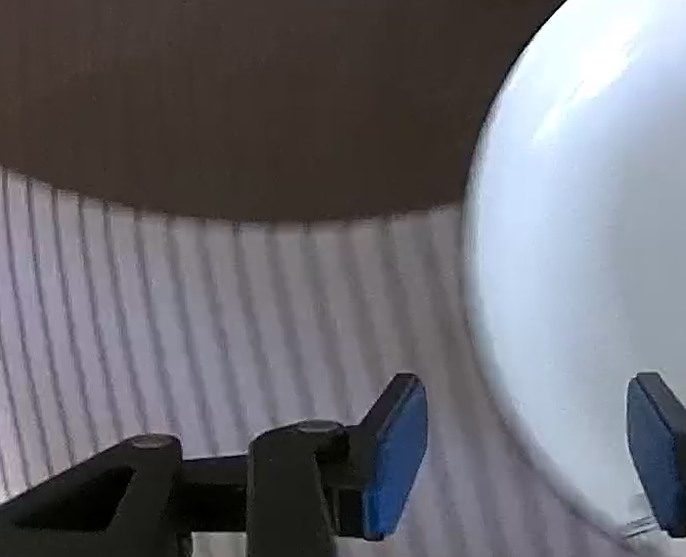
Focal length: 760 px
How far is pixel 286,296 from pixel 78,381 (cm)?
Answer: 9.4
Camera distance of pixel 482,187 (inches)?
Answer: 8.4
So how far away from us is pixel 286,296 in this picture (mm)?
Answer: 264
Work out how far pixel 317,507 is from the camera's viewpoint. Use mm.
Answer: 84
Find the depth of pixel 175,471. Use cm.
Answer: 9.5
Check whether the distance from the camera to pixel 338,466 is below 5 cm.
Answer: No.
